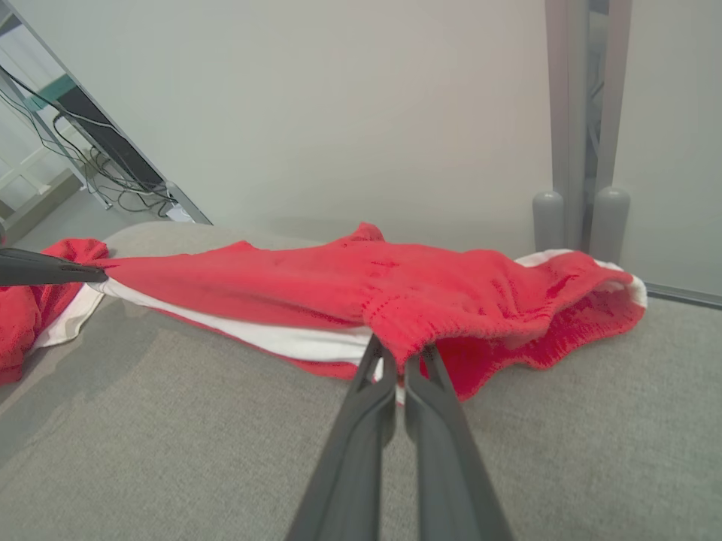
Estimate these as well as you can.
How far is the pale wall @ x=365, y=113 from me, looking through this camera? Answer in mm. A rough figure will do.
approximately 534 millimeters
Depth to the table @ x=590, y=451, please. Answer in mm. A rough figure will do.
approximately 175 millimeters
Would you say the spot at pixel x=671, y=119 sits under 600 millimeters away from the camera?
yes
Which is closer to where the photo was taken from, the spot at pixel x=401, y=173 or the spot at pixel x=681, y=31?
the spot at pixel x=681, y=31
Depth ordering question: the spot at pixel x=484, y=124 in front of the spot at pixel x=709, y=135 relative to the camera?
no
